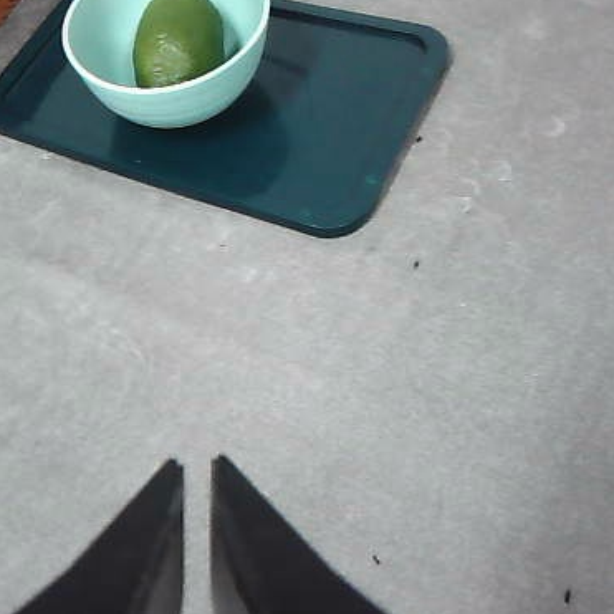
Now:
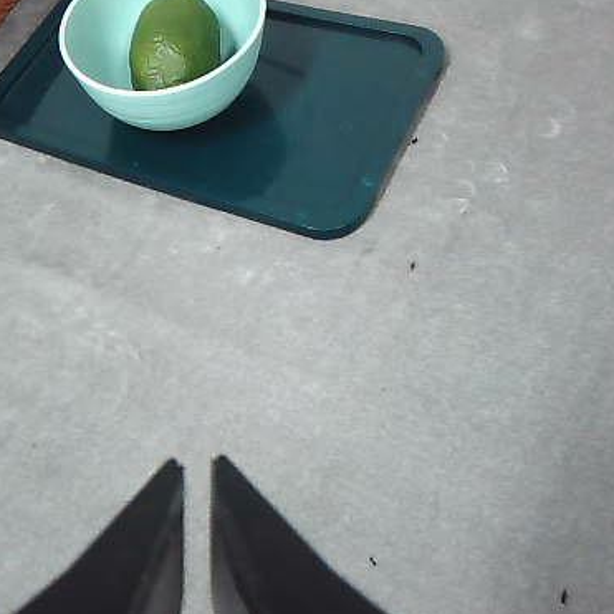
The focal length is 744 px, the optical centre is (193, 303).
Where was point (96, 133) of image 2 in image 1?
[99, 130]
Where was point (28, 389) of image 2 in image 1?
[31, 387]
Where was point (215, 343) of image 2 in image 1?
[219, 341]
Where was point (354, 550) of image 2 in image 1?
[358, 548]
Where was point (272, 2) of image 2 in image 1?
[276, 0]
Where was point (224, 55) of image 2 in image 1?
[227, 53]
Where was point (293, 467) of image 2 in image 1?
[296, 465]
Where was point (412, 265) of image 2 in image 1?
[416, 264]
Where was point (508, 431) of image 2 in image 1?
[512, 430]
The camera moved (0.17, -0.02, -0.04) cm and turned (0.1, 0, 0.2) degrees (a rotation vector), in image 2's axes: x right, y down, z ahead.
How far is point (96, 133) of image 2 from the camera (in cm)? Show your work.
Match in image 1: (99, 130)
Lens distortion: small
Without the rotation = (99, 130) rotated by (-0.1, 0, -0.2) degrees = (98, 132)
Shift in x = 98 − 96 = 2 px, too small to triangulate
Depth by eye ≈ 47.3 cm
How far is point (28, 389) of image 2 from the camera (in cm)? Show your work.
Match in image 1: (31, 387)
Lens distortion: small
Without the rotation = (31, 387) rotated by (-0.1, 0, -0.2) degrees = (31, 389)
Shift in x = 31 − 28 = 3 px, too small to triangulate
Depth by eye ≈ 38.7 cm
